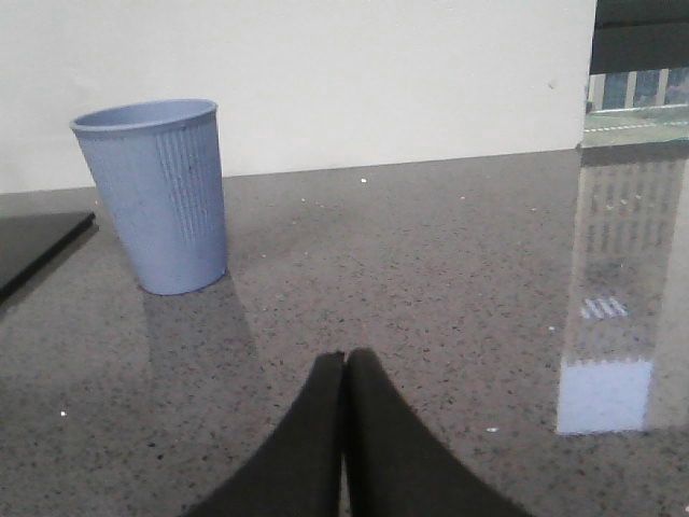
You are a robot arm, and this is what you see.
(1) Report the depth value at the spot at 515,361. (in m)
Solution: 0.246m
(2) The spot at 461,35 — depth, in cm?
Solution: 53.0cm
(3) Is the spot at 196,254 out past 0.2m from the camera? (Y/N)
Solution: Y
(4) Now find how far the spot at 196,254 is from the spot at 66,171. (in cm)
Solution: 33.8cm
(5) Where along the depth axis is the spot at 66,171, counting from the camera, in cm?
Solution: 57.5cm
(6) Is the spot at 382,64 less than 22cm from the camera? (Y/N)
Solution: N
